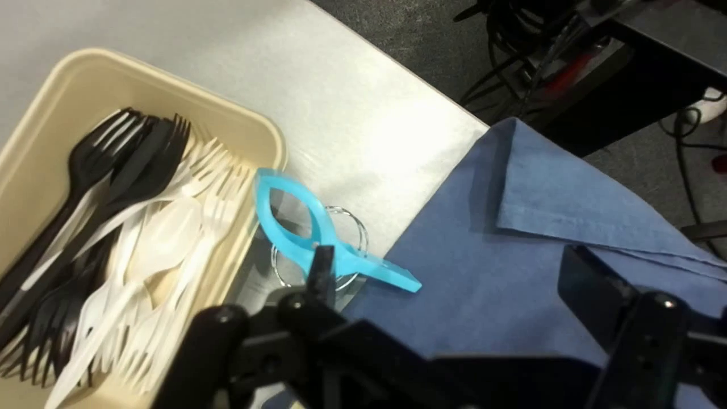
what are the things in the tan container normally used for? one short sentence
They're used for eating food.
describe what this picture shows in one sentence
A view past black gripper fingers of a light grey tabletop with a tan tray of black and white plastic cutlery, a light blue plastic clip-like object by some thin metal rings, and a folded blue cloth, with cables on the floor behind.
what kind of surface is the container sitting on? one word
table
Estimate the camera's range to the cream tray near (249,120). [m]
0.244 meters.
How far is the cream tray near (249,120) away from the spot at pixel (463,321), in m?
0.186 meters.
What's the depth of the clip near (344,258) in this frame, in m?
0.234 meters.
